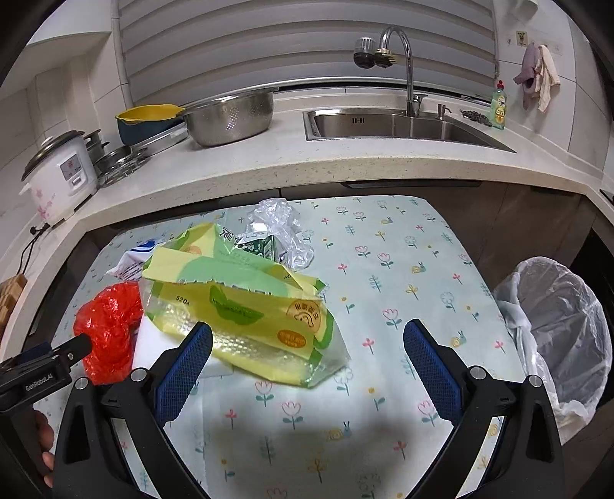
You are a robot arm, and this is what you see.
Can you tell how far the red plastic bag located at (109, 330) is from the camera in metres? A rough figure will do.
Around 0.17 m.
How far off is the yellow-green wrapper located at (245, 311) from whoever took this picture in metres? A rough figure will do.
Estimated at 0.16 m.
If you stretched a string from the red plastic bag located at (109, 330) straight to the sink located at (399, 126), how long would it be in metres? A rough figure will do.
That's roughly 0.94 m.
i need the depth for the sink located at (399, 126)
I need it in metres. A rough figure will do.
Somewhere near 0.72 m.
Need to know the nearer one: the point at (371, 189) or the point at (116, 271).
The point at (116, 271) is closer to the camera.
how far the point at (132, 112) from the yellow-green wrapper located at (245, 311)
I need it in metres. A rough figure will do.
roughly 0.95 m
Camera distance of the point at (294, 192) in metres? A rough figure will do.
The camera is 0.40 m from the point at (294, 192).
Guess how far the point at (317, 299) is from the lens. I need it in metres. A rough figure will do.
I'd say 0.14 m.
